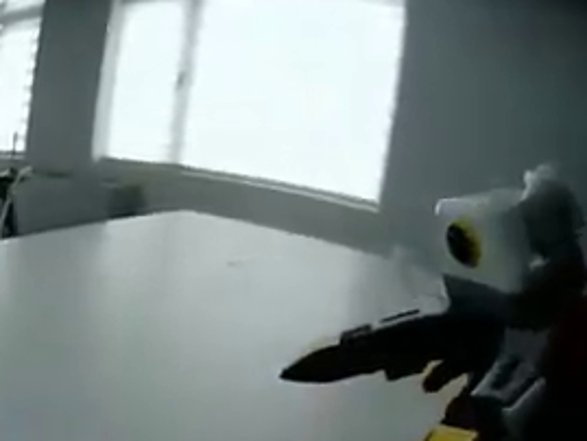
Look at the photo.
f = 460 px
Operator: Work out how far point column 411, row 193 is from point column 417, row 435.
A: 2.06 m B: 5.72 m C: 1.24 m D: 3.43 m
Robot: A: 2.06 m
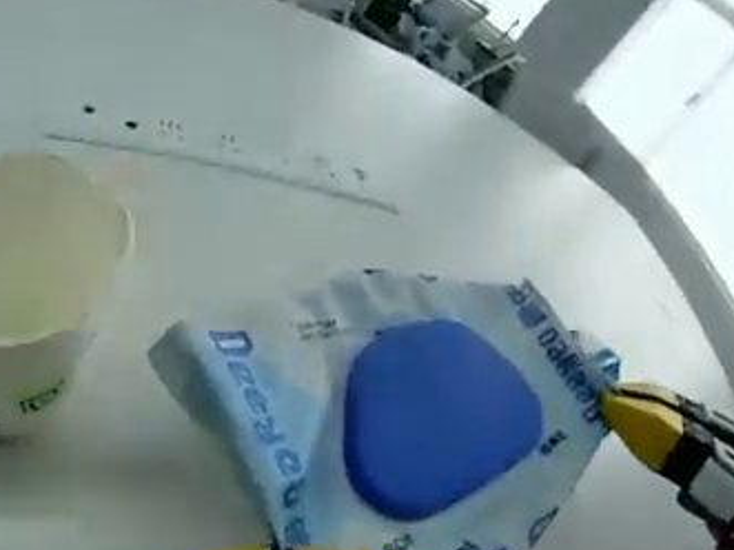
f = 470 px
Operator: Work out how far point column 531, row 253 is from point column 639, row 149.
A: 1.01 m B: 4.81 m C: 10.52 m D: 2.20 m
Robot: D: 2.20 m
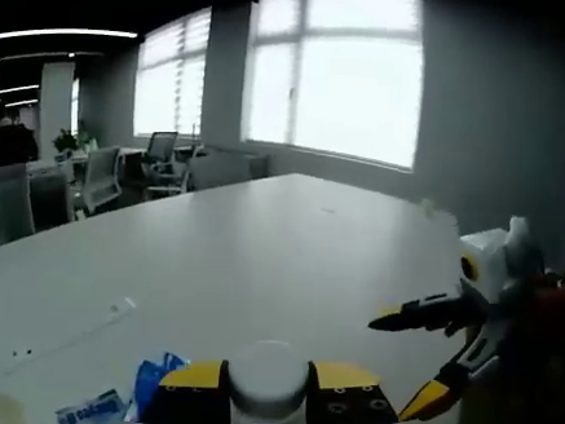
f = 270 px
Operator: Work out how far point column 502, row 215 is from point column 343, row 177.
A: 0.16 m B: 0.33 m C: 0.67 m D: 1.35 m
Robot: D: 1.35 m
